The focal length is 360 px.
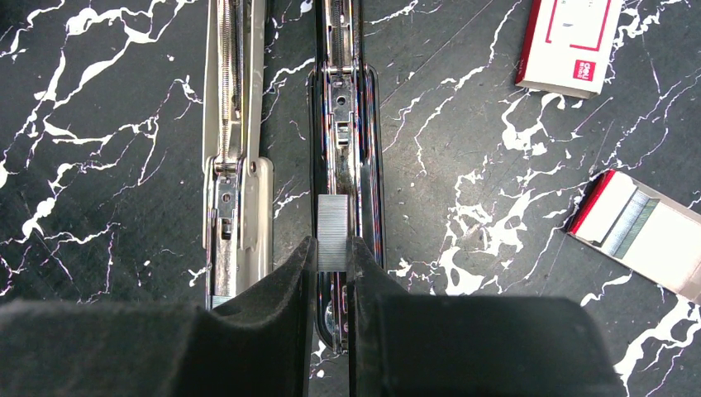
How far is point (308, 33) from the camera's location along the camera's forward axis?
0.196m

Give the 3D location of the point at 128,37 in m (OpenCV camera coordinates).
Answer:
(-0.128, -0.094, 0.203)

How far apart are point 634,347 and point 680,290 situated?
1.51 inches

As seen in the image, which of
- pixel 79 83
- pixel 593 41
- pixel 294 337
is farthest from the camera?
pixel 79 83

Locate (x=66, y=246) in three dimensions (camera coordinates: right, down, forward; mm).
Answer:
(-171, 27, 213)

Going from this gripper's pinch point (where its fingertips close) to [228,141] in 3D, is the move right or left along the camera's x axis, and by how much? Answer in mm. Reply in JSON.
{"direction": "left", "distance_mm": 54}

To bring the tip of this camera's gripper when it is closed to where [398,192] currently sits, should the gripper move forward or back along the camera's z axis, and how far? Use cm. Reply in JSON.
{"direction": "forward", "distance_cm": 4.8}

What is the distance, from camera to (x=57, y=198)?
8.32 inches

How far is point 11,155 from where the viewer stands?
21.2cm

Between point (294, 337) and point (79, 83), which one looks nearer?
point (294, 337)

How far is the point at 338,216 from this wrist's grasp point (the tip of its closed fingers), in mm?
14

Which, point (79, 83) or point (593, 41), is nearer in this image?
point (593, 41)

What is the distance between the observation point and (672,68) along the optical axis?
0.184 metres

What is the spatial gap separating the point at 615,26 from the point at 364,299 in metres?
0.193

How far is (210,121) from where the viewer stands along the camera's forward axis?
177 millimetres

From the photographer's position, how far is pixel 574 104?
18.8 cm

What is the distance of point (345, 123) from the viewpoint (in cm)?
17.0

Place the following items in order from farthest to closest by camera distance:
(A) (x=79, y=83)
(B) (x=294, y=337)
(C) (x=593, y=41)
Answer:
(A) (x=79, y=83)
(C) (x=593, y=41)
(B) (x=294, y=337)

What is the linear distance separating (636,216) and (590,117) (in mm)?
56

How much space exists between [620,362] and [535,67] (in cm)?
16.5

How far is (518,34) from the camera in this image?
189 millimetres

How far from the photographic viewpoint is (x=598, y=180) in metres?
0.189

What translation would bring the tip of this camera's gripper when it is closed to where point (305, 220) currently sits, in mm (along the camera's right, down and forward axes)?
(-18, -7, 52)

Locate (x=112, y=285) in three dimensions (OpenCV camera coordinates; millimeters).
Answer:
(-143, 50, 212)

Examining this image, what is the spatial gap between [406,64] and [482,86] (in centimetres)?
4.2

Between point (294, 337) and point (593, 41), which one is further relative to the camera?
point (593, 41)

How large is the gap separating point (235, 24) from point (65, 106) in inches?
4.69
